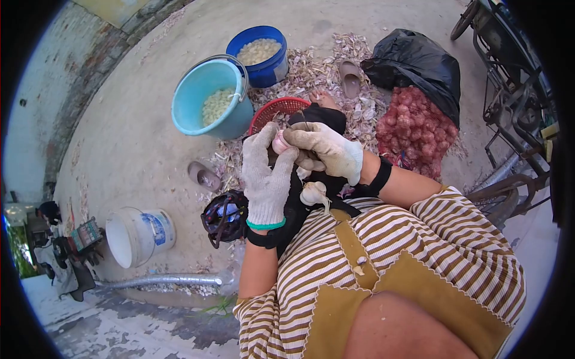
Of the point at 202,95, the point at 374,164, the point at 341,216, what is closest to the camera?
the point at 374,164

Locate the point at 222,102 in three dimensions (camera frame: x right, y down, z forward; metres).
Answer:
(-0.290, -0.381, 0.793)

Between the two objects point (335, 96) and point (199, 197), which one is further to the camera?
point (199, 197)

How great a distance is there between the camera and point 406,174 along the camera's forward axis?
0.254 m

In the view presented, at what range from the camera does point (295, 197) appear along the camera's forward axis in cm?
40.0

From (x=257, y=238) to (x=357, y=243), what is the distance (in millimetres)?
157

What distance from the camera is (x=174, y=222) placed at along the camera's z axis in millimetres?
929

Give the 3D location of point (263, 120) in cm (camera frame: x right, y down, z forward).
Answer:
(-9.3, -28.1, 80.4)

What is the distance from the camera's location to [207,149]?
90.4cm

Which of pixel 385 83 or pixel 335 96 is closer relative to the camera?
pixel 385 83

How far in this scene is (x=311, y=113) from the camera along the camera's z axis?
462mm

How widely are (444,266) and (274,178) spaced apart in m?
0.242

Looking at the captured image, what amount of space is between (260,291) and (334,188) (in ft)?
0.847

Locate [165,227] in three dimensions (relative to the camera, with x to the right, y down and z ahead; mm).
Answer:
(-661, 257, 859)

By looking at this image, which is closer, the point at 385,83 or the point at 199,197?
the point at 385,83

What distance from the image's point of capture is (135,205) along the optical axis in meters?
0.969

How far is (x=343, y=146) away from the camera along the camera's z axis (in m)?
0.261

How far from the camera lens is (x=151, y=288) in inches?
37.97

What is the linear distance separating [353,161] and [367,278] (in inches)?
6.67

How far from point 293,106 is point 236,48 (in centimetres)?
39.2

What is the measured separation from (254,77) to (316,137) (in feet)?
2.053

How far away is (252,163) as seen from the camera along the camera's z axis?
252 mm

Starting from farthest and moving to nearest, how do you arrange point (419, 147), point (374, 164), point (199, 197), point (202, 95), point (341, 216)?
point (199, 197) > point (202, 95) > point (419, 147) > point (341, 216) > point (374, 164)
